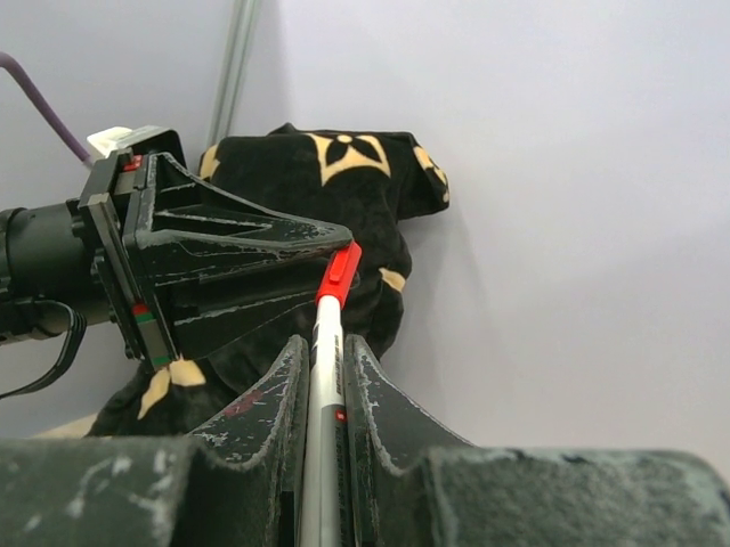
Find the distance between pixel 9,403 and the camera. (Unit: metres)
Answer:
~0.680 m.
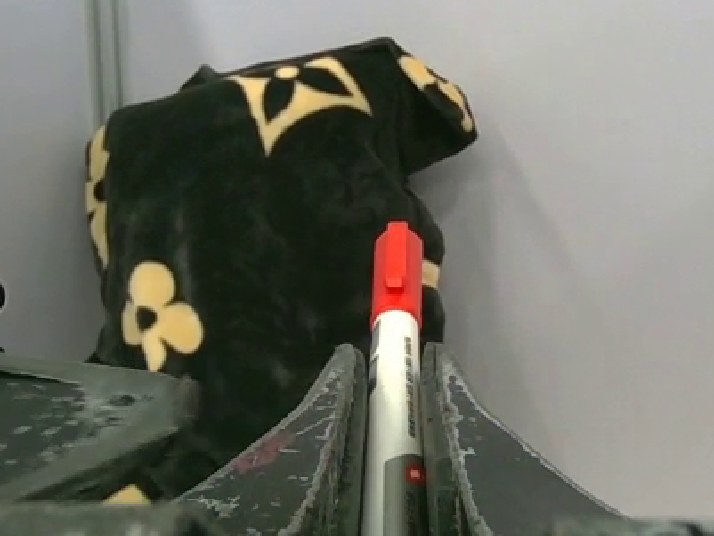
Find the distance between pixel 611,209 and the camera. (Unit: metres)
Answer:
~0.713 m.
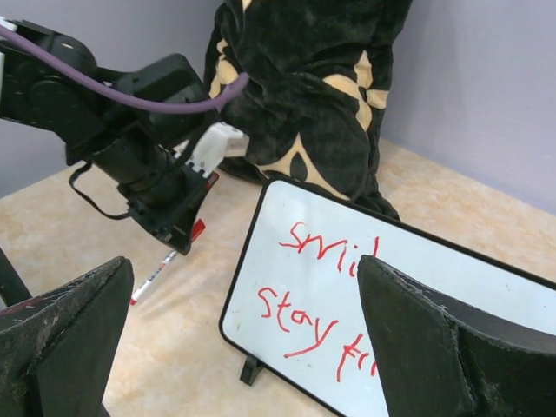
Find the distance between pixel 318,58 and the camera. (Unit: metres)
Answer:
~0.570 m.
